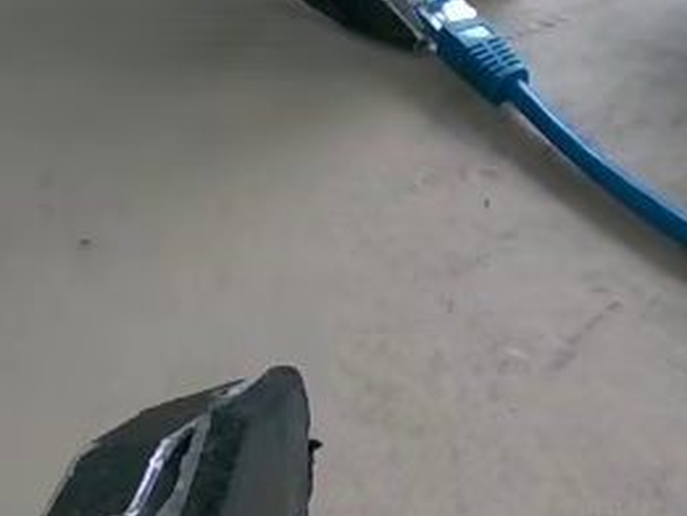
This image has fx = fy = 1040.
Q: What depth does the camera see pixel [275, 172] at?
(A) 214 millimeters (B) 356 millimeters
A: (A)
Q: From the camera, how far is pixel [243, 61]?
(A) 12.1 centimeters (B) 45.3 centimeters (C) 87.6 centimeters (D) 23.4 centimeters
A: (D)
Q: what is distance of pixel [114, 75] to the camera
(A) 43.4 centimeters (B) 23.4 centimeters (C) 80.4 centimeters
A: (B)
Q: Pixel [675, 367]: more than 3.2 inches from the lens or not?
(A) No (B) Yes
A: (B)
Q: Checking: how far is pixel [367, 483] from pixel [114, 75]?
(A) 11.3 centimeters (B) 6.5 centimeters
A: (A)
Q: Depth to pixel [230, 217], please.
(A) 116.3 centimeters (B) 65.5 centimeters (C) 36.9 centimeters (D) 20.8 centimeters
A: (D)
